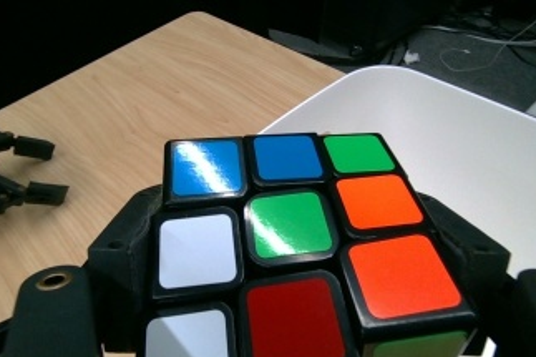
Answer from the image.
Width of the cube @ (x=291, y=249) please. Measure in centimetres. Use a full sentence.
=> To grasp the cube @ (x=291, y=249), the gripper must open about 2.0 centimetres.
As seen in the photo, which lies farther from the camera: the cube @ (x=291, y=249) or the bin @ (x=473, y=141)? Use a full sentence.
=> From the camera's viewpoint, the farther of the cube @ (x=291, y=249) and the bin @ (x=473, y=141) is the bin.
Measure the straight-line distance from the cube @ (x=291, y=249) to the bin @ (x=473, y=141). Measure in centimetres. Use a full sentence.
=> The bin @ (x=473, y=141) lies at a distance from the cube @ (x=291, y=249) of about 22.2 centimetres.
